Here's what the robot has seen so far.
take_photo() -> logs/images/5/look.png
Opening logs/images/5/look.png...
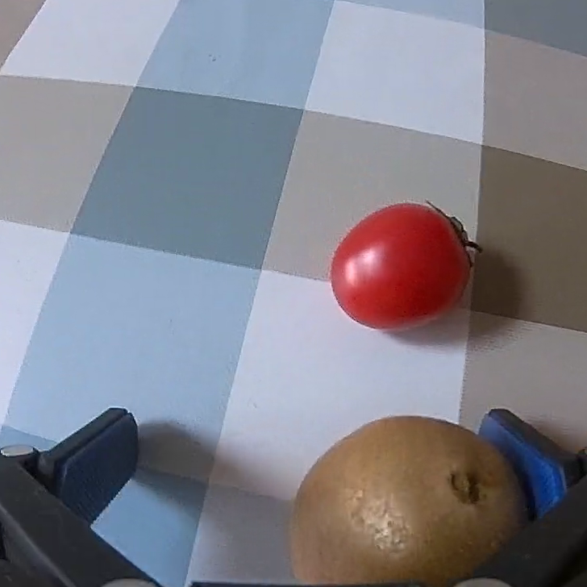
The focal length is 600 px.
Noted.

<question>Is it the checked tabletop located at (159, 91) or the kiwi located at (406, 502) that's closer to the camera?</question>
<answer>The kiwi.</answer>
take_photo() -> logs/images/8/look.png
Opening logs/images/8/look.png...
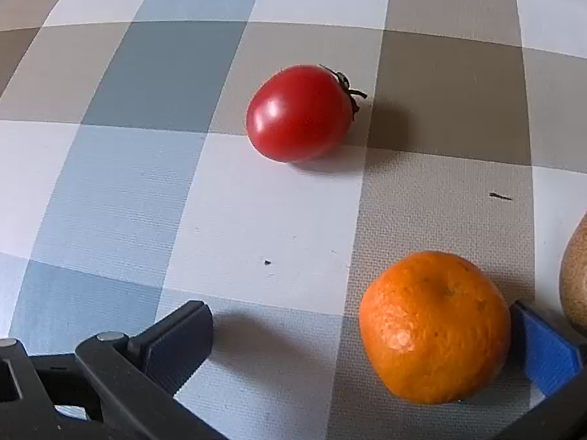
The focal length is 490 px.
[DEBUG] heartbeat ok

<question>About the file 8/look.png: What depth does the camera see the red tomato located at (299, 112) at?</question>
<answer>16.2 cm or so.</answer>
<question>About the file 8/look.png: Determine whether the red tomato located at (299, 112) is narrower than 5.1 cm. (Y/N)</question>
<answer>Y</answer>
